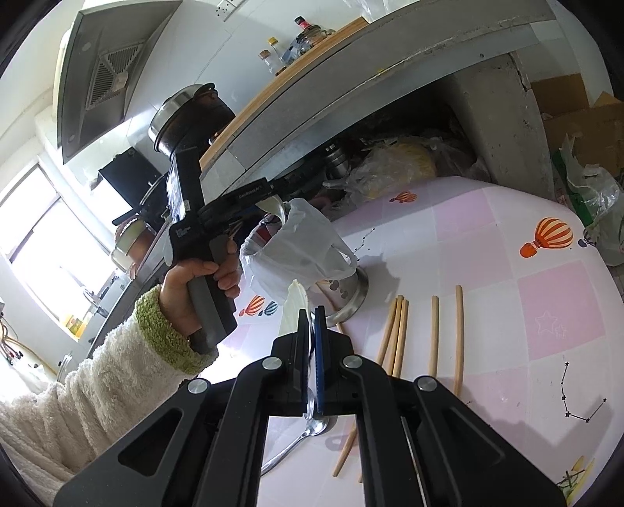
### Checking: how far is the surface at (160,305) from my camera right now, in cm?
Approx. 23.3cm

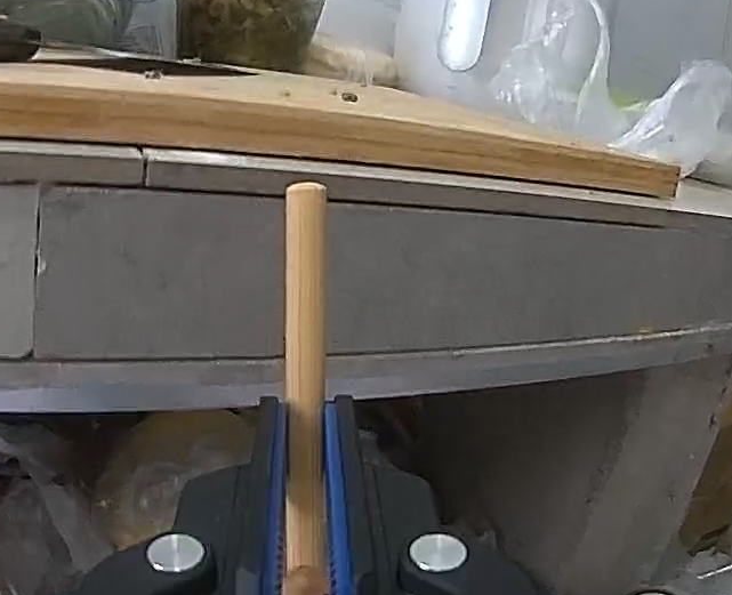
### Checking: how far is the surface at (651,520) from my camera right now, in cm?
Approx. 52.9cm

